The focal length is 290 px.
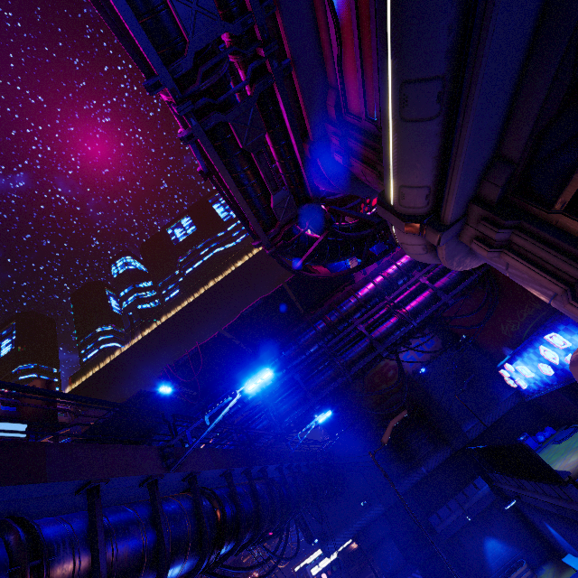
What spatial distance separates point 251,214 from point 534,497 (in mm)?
20462

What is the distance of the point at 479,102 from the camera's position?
12.4 ft

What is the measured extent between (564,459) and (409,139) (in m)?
22.7

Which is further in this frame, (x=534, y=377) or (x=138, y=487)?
(x=534, y=377)

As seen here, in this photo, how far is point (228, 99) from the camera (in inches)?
268

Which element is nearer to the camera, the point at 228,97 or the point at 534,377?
the point at 228,97

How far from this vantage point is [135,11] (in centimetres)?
516

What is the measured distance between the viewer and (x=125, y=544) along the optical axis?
5180mm

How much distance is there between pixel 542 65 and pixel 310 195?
6451 mm

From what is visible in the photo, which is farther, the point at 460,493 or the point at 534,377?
the point at 460,493

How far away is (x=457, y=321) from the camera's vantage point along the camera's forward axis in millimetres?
26172

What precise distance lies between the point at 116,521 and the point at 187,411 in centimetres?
1434

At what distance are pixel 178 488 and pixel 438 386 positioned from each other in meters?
23.7

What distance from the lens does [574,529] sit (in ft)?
43.8

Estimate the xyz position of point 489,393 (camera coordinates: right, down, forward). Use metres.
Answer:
(16.50, 8.61, 23.84)

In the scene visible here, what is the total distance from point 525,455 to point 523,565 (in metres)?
11.9

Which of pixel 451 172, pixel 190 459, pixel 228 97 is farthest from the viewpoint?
pixel 190 459

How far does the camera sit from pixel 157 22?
5293 mm

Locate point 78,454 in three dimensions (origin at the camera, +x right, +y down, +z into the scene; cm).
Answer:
(-375, 295, 514)

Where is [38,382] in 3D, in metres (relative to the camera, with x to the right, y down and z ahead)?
(-51.14, 19.07, 58.97)

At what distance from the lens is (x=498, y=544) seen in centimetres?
1991

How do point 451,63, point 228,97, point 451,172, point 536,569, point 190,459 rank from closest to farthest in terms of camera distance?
point 451,63, point 451,172, point 228,97, point 190,459, point 536,569

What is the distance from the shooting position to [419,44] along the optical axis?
11.8ft
